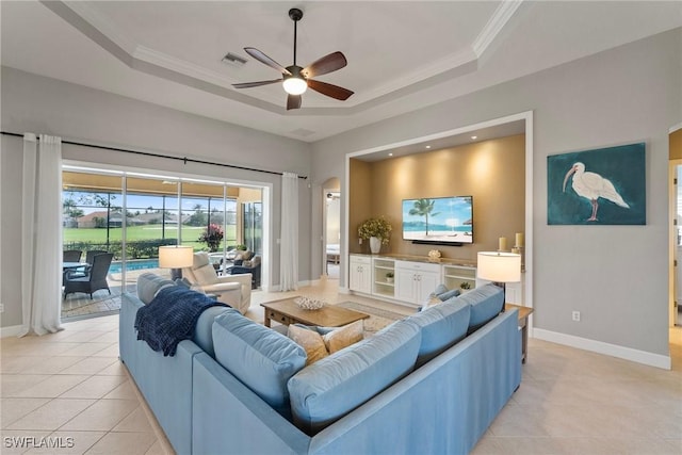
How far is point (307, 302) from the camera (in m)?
3.520
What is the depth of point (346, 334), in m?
1.688
